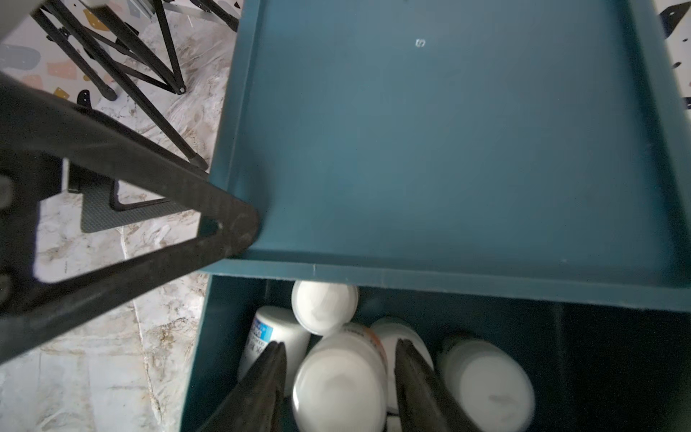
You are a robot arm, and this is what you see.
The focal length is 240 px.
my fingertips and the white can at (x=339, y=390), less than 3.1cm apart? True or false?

true

